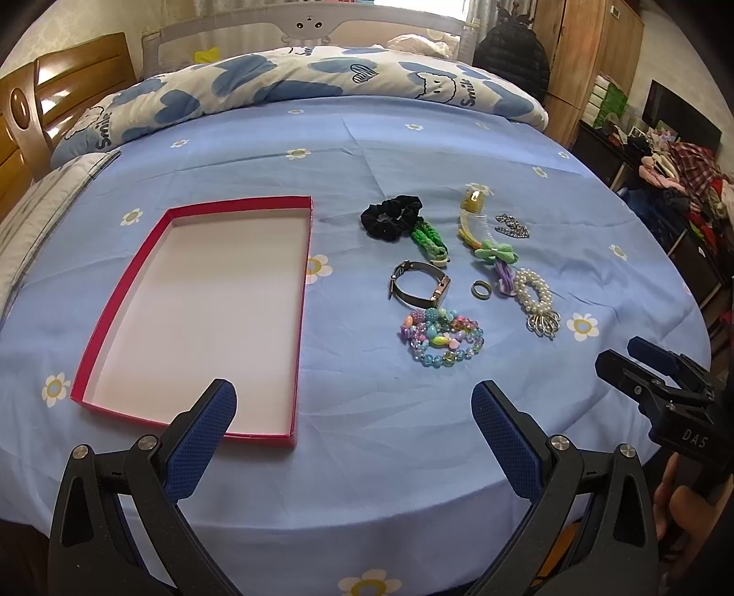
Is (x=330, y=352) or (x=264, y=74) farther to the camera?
(x=264, y=74)

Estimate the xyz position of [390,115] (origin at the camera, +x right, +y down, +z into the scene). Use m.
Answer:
(0.102, -0.523, 0.665)

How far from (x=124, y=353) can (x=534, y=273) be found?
1.516ft

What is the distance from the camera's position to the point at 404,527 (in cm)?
14.0

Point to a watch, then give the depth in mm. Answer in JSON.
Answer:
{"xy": [420, 284], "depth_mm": 288}

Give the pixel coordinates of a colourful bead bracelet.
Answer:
(441,337)

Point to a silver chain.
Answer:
(512, 227)

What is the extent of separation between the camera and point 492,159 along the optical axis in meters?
0.544

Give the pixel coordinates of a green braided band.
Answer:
(429, 241)

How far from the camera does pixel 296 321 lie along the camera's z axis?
0.248m

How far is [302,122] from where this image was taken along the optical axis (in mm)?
589

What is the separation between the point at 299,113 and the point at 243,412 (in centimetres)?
75.4

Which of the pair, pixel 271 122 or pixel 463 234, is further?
pixel 271 122

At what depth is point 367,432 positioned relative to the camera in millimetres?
188

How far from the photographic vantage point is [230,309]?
0.828 feet

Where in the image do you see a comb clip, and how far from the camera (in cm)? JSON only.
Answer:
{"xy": [477, 216], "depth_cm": 37.6}

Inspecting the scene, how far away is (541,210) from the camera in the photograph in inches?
16.85

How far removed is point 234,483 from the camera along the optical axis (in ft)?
0.500

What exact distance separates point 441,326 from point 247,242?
0.773 feet

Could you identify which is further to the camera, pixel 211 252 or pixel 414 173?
pixel 414 173

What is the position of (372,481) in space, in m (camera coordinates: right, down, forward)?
(0.013, 0.121, 0.163)

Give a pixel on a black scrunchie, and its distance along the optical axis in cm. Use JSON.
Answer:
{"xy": [390, 218], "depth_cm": 34.3}

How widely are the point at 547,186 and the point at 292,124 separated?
2.053 feet
